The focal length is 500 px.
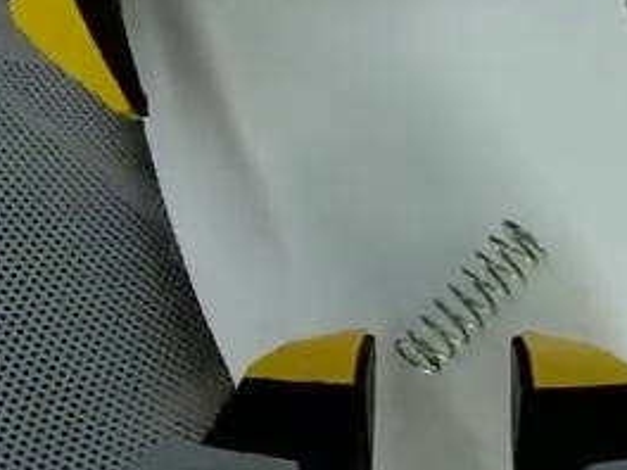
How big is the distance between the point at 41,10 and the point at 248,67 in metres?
0.09

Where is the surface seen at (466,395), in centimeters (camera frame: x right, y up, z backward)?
(4.3, -5.0, -14.2)

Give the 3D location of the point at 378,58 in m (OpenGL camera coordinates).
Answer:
(0.022, 0.060, -0.163)

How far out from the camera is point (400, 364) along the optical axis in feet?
0.49

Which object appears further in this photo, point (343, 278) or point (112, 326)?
point (112, 326)

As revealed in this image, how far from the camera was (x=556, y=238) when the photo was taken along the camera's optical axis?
5.32 inches

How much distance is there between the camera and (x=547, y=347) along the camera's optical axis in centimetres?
9.4

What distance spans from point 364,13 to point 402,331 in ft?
0.36

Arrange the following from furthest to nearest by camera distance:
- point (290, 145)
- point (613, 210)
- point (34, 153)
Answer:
point (34, 153), point (290, 145), point (613, 210)

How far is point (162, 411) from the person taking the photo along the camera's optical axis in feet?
0.65

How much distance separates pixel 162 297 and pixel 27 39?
5.42 inches

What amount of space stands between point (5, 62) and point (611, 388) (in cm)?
25.2

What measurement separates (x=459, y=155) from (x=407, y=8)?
0.06m

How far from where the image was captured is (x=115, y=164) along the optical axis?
22.5 cm

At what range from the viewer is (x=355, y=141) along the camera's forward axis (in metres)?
0.16

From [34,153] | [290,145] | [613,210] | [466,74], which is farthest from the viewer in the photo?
[34,153]

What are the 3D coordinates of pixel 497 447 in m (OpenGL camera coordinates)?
(0.051, -0.067, -0.137)

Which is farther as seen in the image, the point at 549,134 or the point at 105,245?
the point at 105,245

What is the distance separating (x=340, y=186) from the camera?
164mm

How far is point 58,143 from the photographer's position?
0.684 ft

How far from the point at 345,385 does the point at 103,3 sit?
0.11 meters

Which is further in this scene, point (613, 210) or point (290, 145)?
point (290, 145)

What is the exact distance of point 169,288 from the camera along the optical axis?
0.22m
